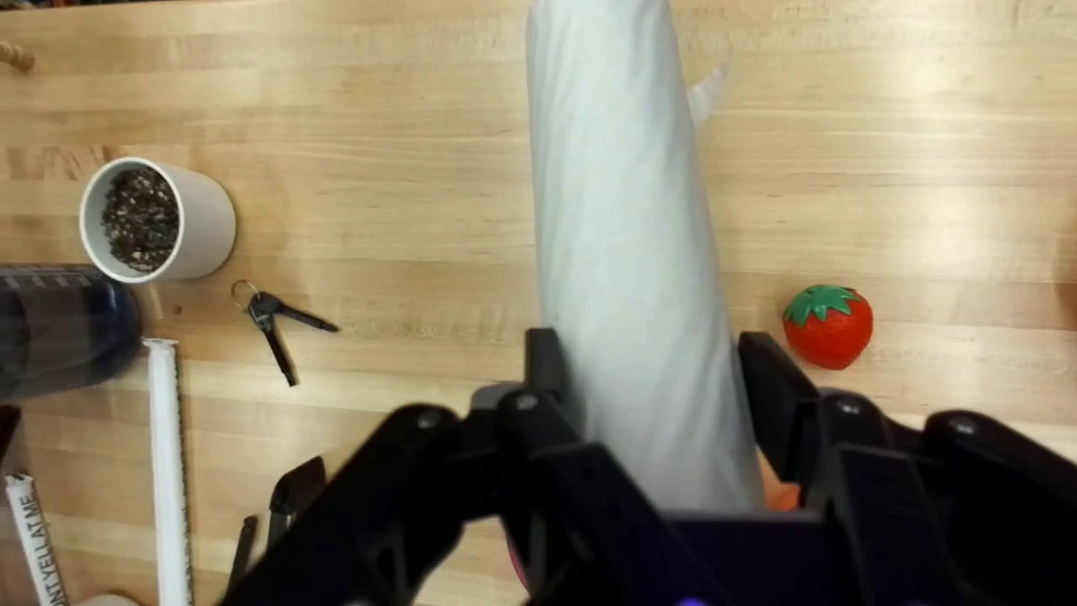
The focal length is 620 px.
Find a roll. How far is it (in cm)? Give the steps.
Position in the image: (629, 291)
Opposite edges: (537, 265), (714, 248)
Span in pixels = √((714 - 537)² + (265 - 248)²) = 178 px
Physical span ≈ 4.7 cm
Depth = focal length · physical span / span in pixels = 620 · 4.7 / 178 = 16.4 cm
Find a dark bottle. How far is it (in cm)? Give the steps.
Position in the image: (69, 310)
Opposite edges: (70, 265), (70, 388)
Span in pixels = 388 - 265 = 123 px
Physical span ≈ 8.5 cm
Depth = focal length · physical span / span in pixels = 620 · 8.5 / 123 = 42.8 cm
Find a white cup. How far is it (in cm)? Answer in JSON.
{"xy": [207, 213], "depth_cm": 40.8}
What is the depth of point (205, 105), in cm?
44.2
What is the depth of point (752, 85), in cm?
36.8
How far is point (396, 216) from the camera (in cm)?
41.7
